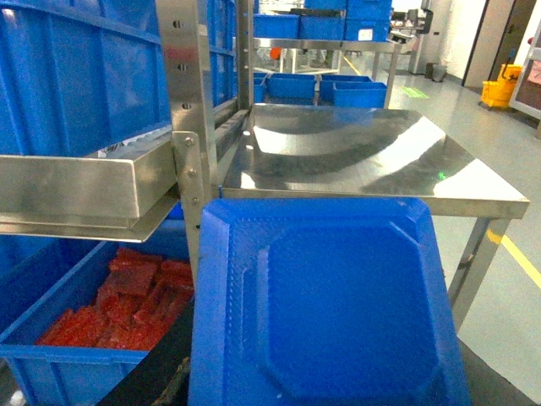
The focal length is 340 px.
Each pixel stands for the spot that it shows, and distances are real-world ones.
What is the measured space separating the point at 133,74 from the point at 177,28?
17.6cm

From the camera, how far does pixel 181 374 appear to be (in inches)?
2.50

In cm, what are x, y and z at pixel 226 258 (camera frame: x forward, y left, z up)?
(6.4, 1.0, -0.9)

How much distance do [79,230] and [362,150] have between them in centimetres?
60.9

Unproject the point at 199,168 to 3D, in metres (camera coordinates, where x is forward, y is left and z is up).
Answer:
(0.509, 0.118, 0.064)

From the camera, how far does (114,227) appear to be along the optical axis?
418mm

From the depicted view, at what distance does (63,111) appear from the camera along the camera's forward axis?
1.257 feet

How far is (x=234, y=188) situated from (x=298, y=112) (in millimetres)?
568

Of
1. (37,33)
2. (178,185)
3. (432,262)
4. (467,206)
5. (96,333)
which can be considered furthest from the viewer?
(96,333)

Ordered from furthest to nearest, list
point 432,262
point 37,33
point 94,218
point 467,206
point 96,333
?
point 96,333, point 467,206, point 94,218, point 37,33, point 432,262

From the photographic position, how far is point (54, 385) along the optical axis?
2.165ft

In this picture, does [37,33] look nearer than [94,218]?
Yes

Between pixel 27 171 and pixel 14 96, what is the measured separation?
78mm

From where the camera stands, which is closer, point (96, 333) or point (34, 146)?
point (34, 146)

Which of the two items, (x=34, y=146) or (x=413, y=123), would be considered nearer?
(x=34, y=146)

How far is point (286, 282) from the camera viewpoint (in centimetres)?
6.3

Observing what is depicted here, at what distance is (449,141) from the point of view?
0.861m

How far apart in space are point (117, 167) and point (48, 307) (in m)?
0.568

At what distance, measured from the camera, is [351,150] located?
800 millimetres

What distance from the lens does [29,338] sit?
69.5 centimetres

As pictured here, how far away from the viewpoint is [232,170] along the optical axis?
681 millimetres

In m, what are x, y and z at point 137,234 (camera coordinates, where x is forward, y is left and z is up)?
(0.416, 0.171, -0.028)

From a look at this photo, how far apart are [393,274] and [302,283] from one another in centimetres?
1.7
